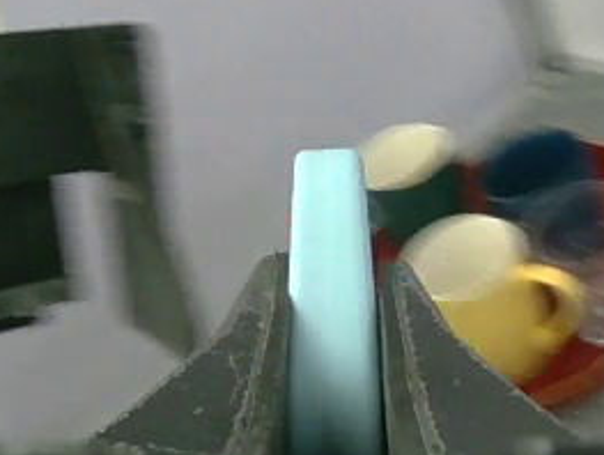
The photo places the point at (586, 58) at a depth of 37.3in.
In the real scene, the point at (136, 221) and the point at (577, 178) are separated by 17.9in, point to point.
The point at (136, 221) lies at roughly 10.9in from the camera.
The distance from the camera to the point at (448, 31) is 36.8in.
